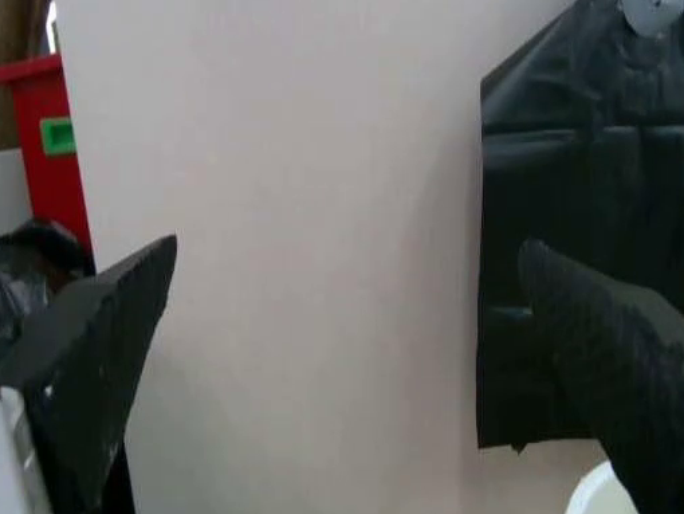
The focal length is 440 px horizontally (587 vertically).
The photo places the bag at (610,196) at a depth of 43 cm.
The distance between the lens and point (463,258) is 50 cm.
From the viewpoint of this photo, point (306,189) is 48 cm away.
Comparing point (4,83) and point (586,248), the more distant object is point (4,83).
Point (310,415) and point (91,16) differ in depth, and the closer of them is point (91,16).
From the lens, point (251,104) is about 46 cm away.
